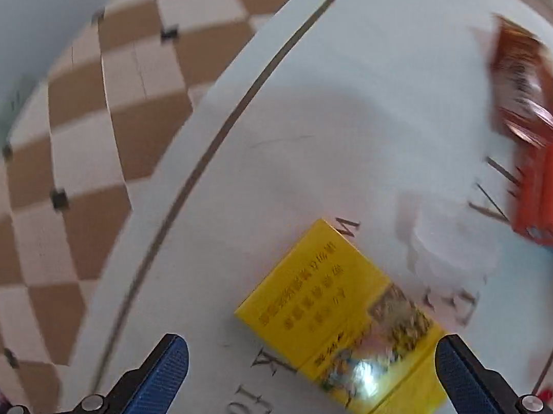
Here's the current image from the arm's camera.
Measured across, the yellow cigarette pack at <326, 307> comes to 6.3 centimeters.
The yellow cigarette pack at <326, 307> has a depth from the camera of 15.0 centimeters.
